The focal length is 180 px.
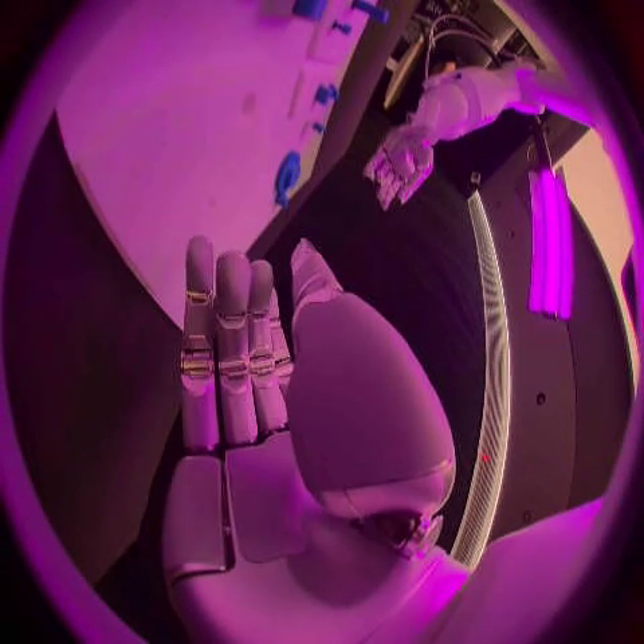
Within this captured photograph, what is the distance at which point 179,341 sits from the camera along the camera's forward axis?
0.21m
